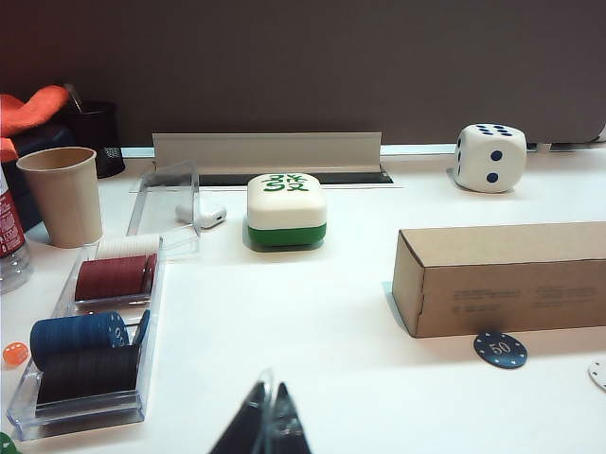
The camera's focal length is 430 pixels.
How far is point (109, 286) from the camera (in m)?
0.357
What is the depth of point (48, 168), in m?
0.464
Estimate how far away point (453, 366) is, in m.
0.320
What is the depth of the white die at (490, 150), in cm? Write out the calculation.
Real size ≈ 10.0 cm
Endpoints: (486, 192), (494, 124)
Size in pixels = √((494 - 486)² + (192 - 124)²) = 68 px
Distance from the camera = focal length · real size / size in pixels = 430 · 10.0 / 68 = 63.2 cm
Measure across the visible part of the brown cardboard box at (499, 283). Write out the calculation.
Real size ≈ 8.8 cm
Endpoints: (497, 226), (502, 330)
Size in pixels = √((502 - 497)² + (330 - 226)²) = 104 px
